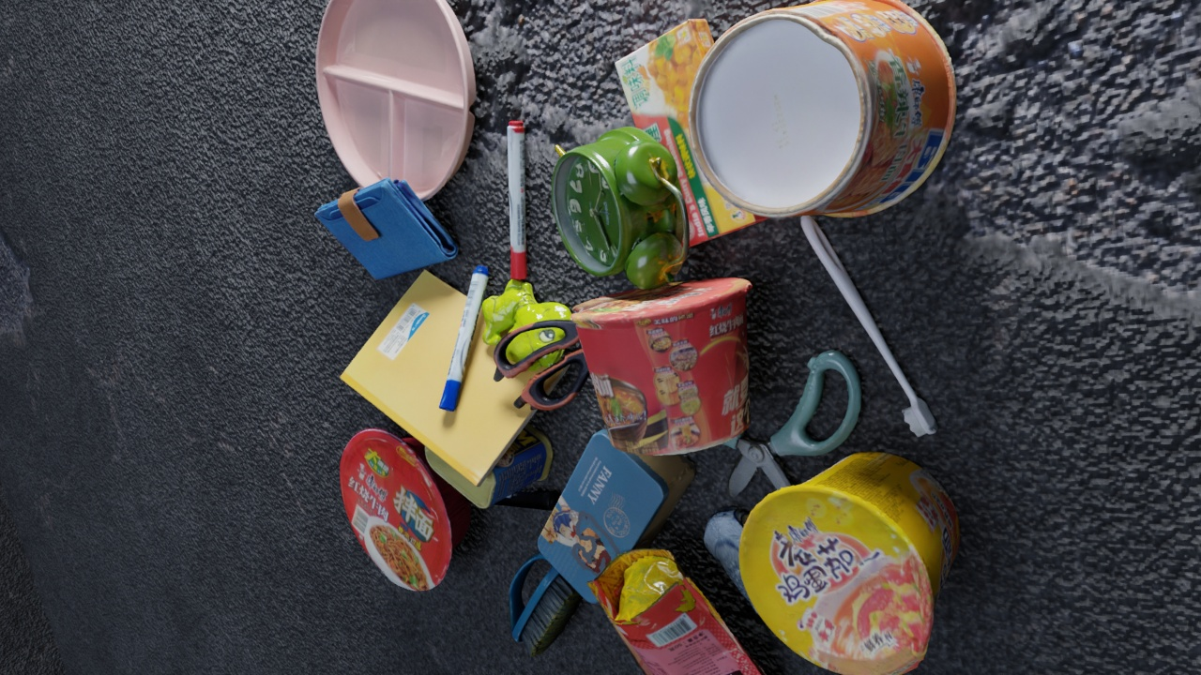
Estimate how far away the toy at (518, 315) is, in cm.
81.4
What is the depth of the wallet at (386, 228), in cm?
88.3
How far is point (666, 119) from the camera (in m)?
0.645
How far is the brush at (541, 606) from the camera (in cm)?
88.7
